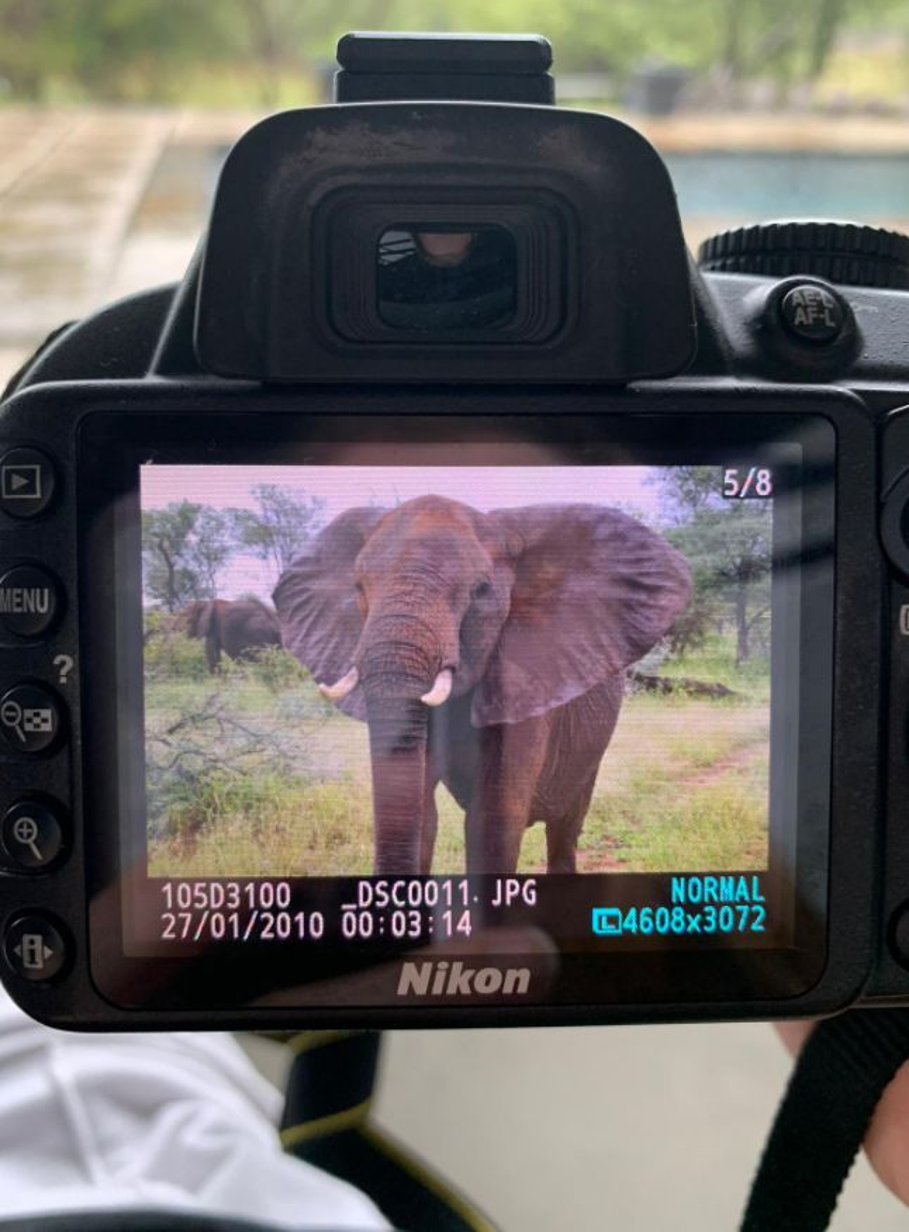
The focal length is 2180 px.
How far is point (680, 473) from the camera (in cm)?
21.1
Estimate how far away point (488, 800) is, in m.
0.212
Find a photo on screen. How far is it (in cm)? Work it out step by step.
Pixel: (456, 672)
Endpoints: (147, 672), (766, 667)
Size in the image = √((766 − 147)² + (672 − 667)²) = 619 px
Physical size ≈ 6.0 cm
Depth = focal length × physical size / size in the image = 2180 × 6.0 / 619 = 21.1 cm
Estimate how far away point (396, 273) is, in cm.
21.2
